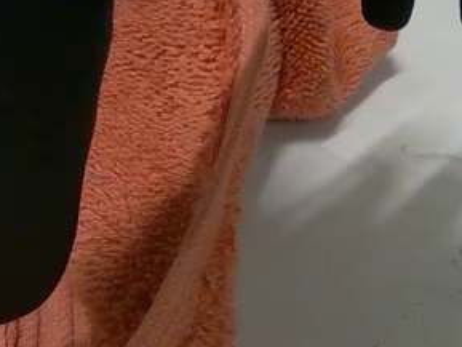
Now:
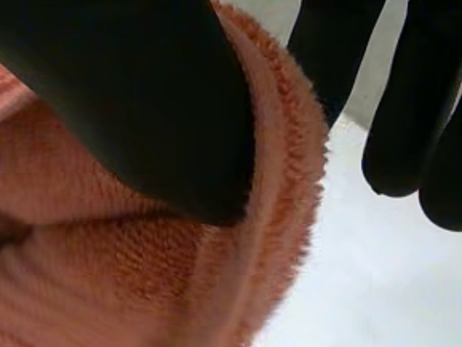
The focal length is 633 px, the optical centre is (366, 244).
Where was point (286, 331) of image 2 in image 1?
[431, 35]
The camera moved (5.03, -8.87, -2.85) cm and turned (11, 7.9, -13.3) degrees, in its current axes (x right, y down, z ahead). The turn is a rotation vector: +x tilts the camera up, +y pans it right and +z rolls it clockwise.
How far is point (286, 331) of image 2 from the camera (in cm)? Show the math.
Match in image 1: (431, 35)
Lens distortion: small
With the camera's turn undone = (431, 35) rotated by (-11, -7.9, 13.3) degrees = (373, 173)
Disparity in y = 173 - 331 = -158 px
Pixels from centre = 173 - 244 = -71 px
Depth = (focal length * move down - pixels from centre * move ahead) / disparity = (633 * (-8.87) - (-71) * (-2.85)) / (-158) = (-5614.71 - 202.35) / (-158) = -5817.06 / (-158) = 36.8 cm
